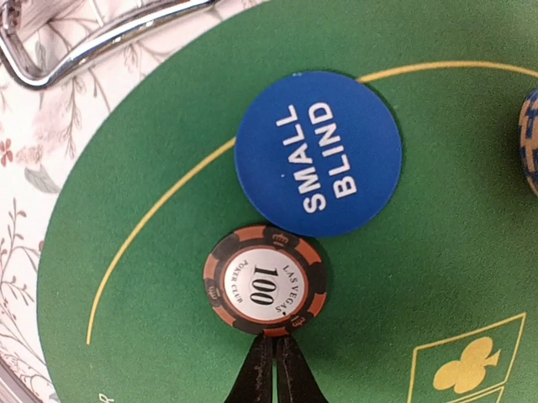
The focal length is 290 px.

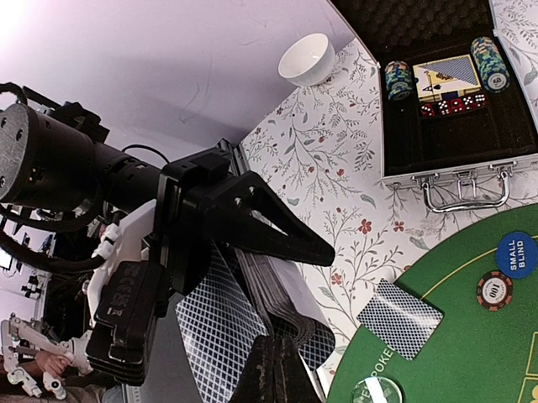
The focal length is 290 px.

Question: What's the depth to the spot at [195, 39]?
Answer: Approx. 50.3 cm.

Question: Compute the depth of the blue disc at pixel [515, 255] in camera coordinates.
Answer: Approx. 21.3 cm.

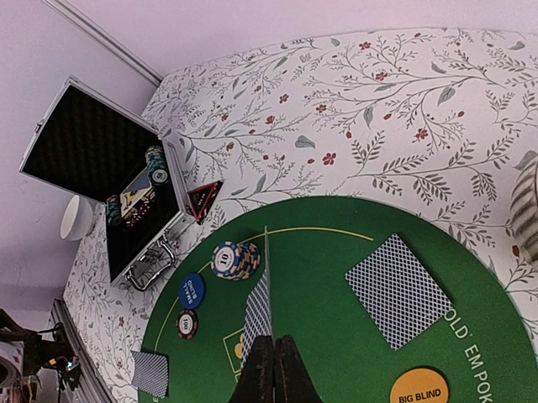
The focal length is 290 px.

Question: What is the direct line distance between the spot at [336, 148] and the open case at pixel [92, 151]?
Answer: Approx. 43.3 cm.

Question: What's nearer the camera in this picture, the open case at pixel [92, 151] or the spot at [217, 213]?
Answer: The spot at [217, 213].

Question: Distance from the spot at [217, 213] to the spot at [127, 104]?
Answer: Approx. 57.8 cm.

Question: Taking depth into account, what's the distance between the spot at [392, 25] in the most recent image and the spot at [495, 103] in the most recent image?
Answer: Approx. 20.0 cm.

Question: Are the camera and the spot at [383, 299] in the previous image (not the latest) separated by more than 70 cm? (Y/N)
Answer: N.

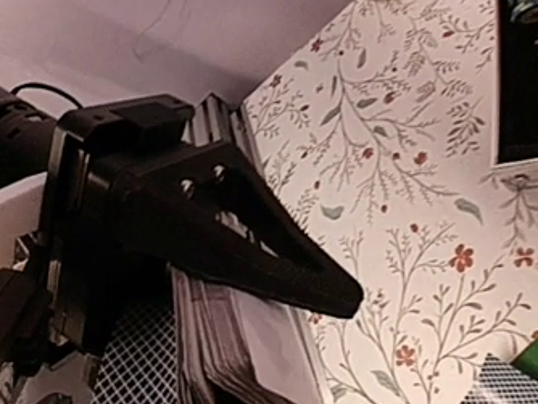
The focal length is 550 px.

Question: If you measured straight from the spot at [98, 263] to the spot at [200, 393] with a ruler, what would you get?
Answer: Approx. 6.0 cm.

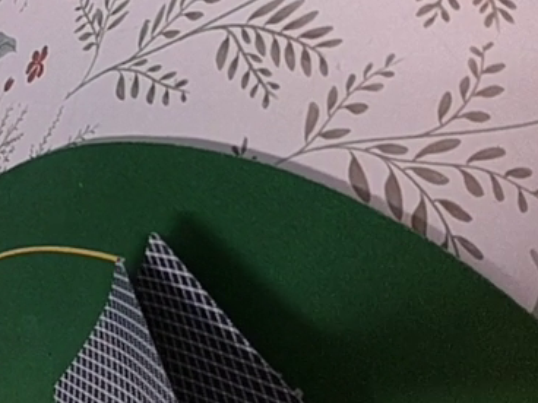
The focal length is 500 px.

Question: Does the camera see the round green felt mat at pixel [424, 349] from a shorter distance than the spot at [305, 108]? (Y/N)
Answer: Y.

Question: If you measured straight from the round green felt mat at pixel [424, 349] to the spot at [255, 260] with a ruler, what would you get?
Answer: Approx. 4.6 cm.

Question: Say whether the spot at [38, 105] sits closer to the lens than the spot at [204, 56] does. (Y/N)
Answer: N.

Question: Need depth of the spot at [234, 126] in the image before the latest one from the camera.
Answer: Approx. 64.4 cm.

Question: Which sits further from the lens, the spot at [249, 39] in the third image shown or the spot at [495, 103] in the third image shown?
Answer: The spot at [249, 39] in the third image shown.

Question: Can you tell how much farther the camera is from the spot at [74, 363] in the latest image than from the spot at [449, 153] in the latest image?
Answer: Approx. 3.6 cm.

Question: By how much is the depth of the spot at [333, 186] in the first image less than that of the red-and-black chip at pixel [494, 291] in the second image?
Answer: 13.5 cm.

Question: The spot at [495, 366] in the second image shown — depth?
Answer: Approx. 18.6 cm.

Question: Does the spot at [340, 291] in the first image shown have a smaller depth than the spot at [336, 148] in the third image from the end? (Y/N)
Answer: Y.

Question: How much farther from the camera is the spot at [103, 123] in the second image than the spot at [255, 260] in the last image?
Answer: 45.7 cm.

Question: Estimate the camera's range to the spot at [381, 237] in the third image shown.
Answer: Approx. 24.9 cm.

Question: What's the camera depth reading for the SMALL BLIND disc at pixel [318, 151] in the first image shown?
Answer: Approx. 8.0 cm.

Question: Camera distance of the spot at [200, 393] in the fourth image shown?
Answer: Approx. 12.4 cm.

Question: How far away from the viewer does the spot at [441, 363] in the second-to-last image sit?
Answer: Approx. 33.6 cm.

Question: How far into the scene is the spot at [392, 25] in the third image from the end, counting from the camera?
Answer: Approx. 34.0 cm.

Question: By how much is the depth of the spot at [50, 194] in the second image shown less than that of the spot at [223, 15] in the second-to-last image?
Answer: 51.3 cm.

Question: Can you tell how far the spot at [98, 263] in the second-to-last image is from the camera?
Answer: Approx. 16.4 cm.

